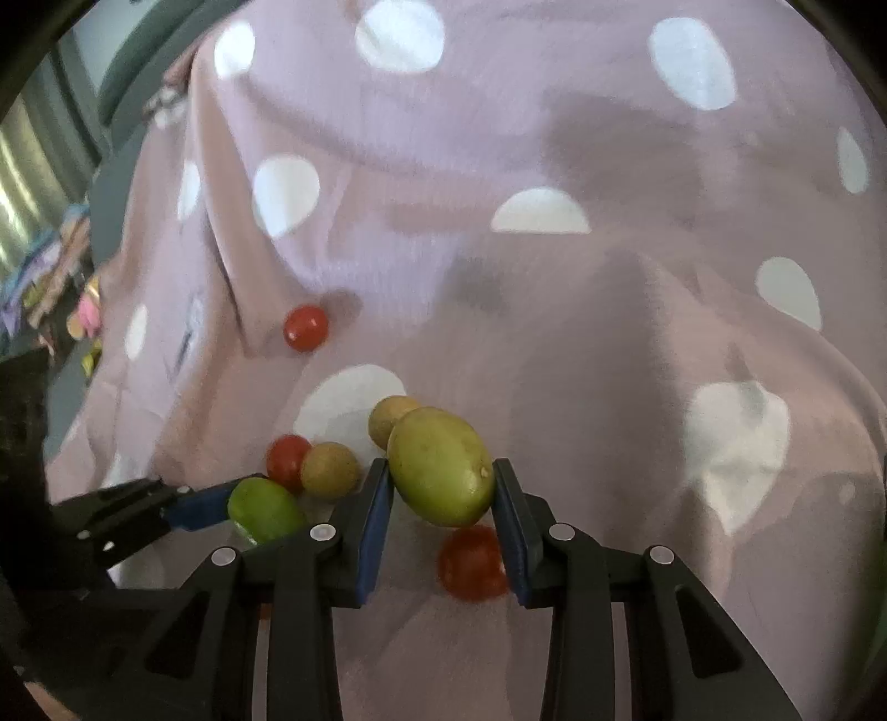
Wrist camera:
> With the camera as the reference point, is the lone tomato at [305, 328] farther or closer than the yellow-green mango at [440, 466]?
Farther.
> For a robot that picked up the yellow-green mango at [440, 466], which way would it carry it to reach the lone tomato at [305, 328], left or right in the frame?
Left.
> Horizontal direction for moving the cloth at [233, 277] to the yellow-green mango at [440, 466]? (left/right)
Right.
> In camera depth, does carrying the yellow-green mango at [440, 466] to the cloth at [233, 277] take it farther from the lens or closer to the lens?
Farther.
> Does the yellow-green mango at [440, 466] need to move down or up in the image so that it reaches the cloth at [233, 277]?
Up.
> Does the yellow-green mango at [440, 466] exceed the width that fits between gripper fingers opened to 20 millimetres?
Yes.
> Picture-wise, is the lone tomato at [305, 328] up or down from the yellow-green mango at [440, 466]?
Up.
